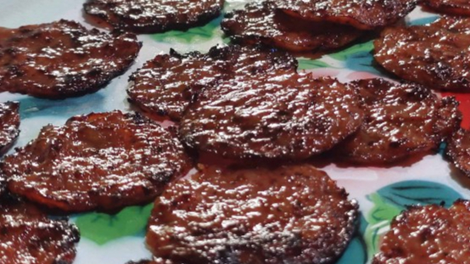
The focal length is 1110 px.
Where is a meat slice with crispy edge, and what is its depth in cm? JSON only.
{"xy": [254, 221], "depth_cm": 38.4}
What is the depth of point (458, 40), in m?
0.491
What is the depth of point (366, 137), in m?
0.426
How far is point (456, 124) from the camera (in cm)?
43.7
